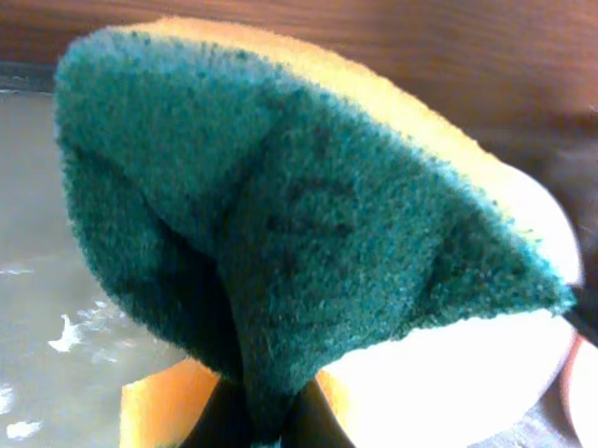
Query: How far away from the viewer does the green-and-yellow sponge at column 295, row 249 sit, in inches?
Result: Roughly 2.6 inches
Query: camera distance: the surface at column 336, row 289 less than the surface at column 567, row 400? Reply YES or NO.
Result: YES
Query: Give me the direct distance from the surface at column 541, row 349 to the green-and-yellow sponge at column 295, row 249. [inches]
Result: Roughly 11.9 inches
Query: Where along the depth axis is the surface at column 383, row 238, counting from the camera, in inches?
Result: Roughly 2.5 inches
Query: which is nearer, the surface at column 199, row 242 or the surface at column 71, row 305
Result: The surface at column 199, row 242
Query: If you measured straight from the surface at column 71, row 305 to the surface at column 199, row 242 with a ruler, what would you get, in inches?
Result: Roughly 7.0 inches
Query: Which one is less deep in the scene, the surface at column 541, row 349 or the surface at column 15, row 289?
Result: The surface at column 15, row 289
